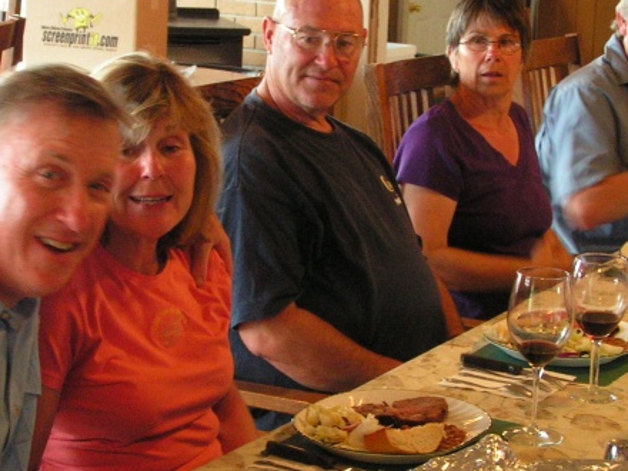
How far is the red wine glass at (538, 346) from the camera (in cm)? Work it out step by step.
Endpoints: (538, 268), (538, 447)
Physical span ~ 24.0 cm
Span in pixels = 447 - 268 = 179 px
Focal length ~ 1850 px
Depth = focal length * physical span / span in pixels = 1850 * 24.0 / 179 = 248.0 cm
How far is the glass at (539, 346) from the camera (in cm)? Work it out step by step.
Endpoints: (539, 267), (539, 447)
Physical span ~ 24.0 cm
Span in pixels = 447 - 267 = 180 px
Depth = focal length * physical span / span in pixels = 1850 * 24.0 / 180 = 246.7 cm
